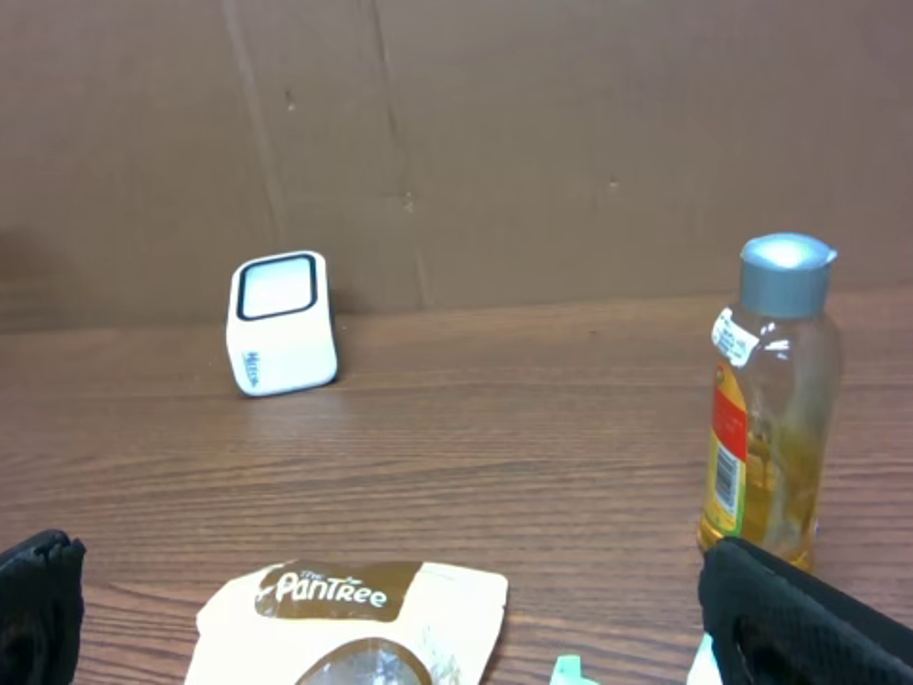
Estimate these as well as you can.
### Aligning with the snack bag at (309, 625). Lateral correction? Vertical correction?
Left 44 mm, down 155 mm.

### Which way should I jog the tool to line it up with the bottle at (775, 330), left or right?
Right.

### Along the gripper's forward direction, how far do the fingertips have left to the bottle?
150 mm.

### Looking at the gripper, is the white printed label at (737, 341) off to its left or its right?
Right.

### The snack bag: how far in front of the fingers, along the direction the hand points?
122 mm.

### Along the tool's pointing axis, how far past the tip is the white printed label at (737, 341)?
156 mm.

